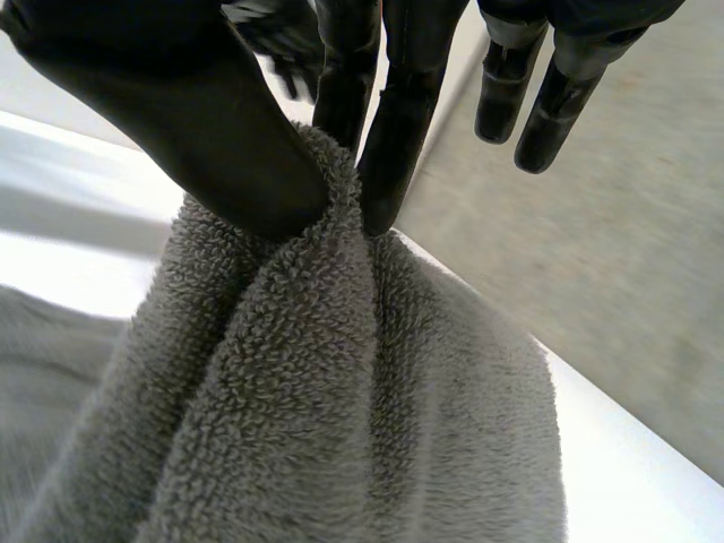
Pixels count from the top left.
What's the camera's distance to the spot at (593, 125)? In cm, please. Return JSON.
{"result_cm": 70.8}
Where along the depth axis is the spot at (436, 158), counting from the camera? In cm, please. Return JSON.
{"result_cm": 95.0}
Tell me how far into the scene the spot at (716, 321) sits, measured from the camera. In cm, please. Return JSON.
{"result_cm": 55.3}
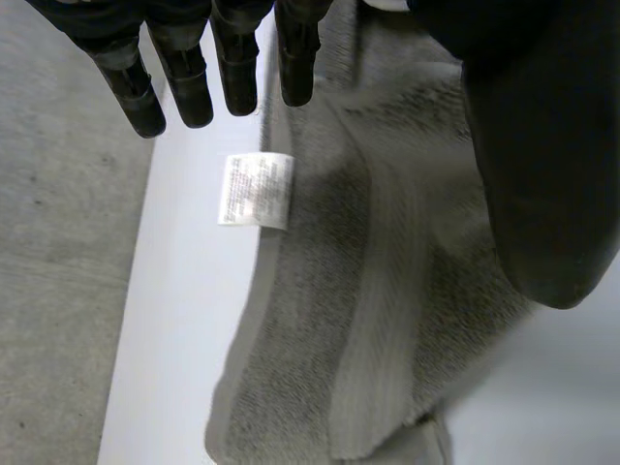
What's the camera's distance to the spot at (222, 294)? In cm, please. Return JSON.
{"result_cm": 38.6}
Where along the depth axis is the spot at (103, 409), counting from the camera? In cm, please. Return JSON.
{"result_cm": 55.9}
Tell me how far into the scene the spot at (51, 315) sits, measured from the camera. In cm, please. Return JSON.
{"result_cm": 55.2}
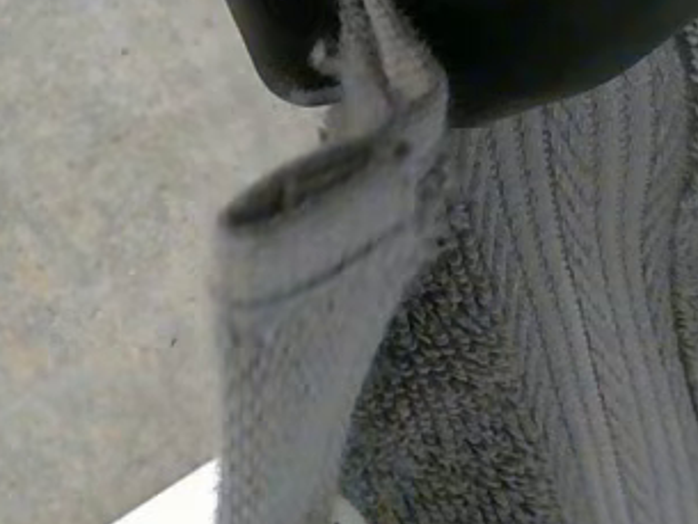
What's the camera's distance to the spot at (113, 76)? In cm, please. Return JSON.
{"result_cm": 67.9}
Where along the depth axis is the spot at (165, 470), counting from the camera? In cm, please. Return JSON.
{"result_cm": 73.3}
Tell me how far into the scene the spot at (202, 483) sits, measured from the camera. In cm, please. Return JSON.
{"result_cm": 71.0}
